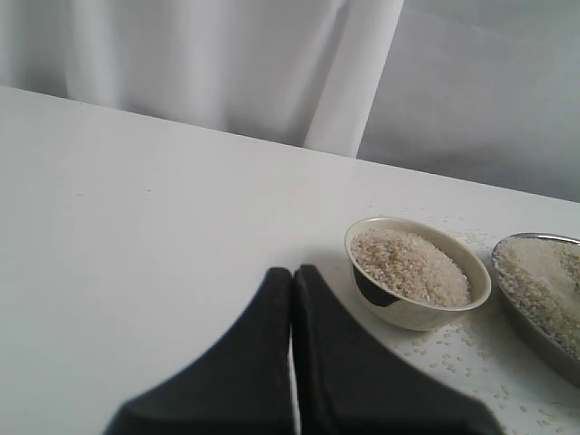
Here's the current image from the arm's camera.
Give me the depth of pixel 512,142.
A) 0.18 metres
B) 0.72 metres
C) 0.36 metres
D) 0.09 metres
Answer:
B
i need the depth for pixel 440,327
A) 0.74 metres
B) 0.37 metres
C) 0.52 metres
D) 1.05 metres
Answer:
B
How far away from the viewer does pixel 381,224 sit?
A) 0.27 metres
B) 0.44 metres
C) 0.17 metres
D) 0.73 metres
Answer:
B
